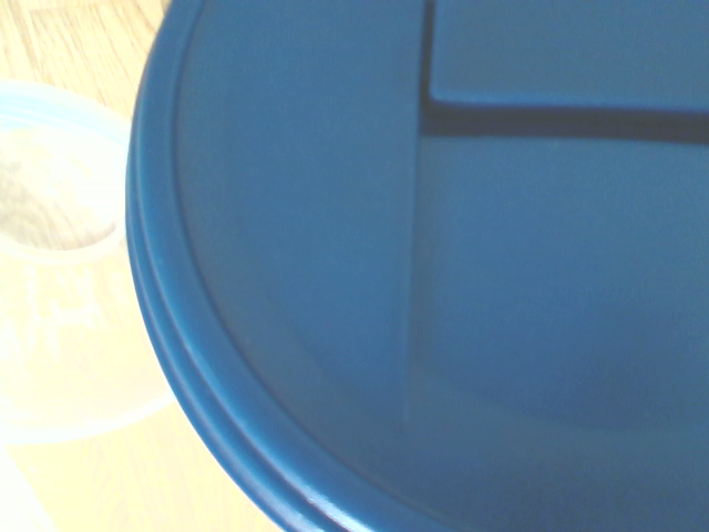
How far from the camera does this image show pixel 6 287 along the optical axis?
367mm

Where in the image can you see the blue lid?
[443,277]

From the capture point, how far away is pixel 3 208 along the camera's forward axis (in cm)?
34.1

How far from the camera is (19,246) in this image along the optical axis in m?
0.353

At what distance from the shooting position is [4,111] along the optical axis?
0.310 metres

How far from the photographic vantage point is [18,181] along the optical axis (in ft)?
1.092

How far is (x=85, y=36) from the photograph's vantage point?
30.6cm

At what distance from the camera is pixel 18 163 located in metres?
0.328

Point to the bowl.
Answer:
[55, 277]
